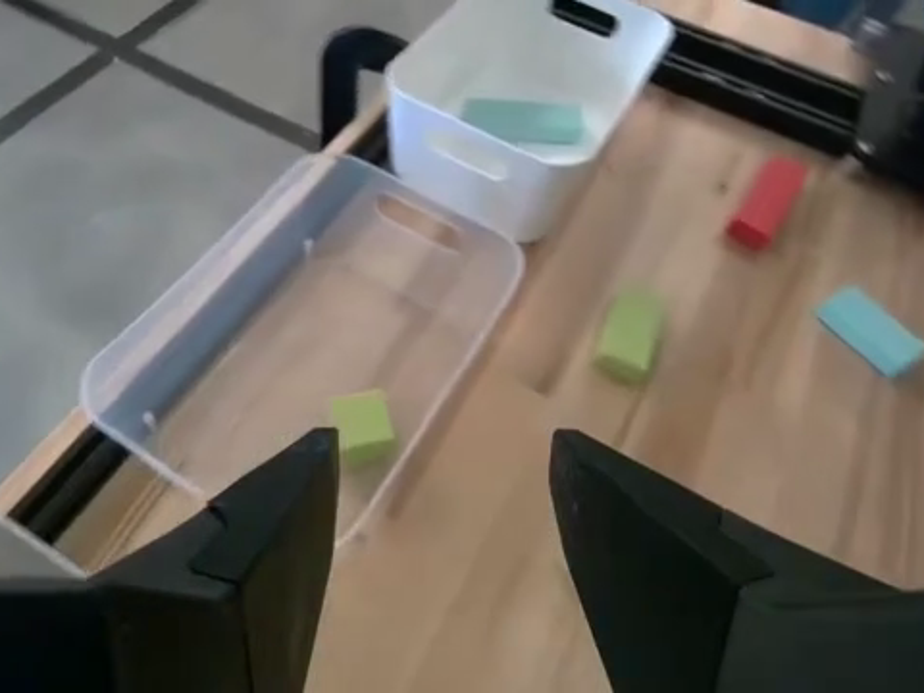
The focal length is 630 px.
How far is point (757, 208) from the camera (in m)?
0.438
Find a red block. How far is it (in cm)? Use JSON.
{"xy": [776, 185], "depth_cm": 45.2}
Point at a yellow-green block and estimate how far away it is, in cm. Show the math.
Pixel: (359, 410)
Edge pixels: (355, 394), (371, 461)
Apparent size = √((371 - 355)² + (461 - 394)²) = 69 px
True size ≈ 3.5 cm
Distance = focal length · true size / apparent size = 630 · 3.5 / 69 = 32.0 cm
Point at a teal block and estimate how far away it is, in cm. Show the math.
Pixel: (849, 314)
Edge pixels: (856, 350), (886, 314)
Apparent size = √((886 - 856)² + (350 - 314)²) = 47 px
True size ≈ 3.1 cm
Distance = focal length · true size / apparent size = 630 · 3.1 / 47 = 41.6 cm
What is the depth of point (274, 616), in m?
0.065
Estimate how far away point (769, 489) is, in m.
0.344
